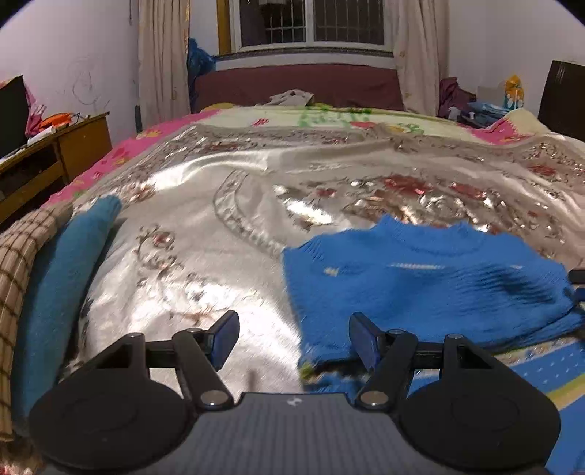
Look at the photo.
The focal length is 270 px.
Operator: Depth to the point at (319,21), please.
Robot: 165.4 cm.
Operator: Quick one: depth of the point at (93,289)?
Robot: 23.4 cm.
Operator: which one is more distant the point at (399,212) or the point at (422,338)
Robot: The point at (399,212).
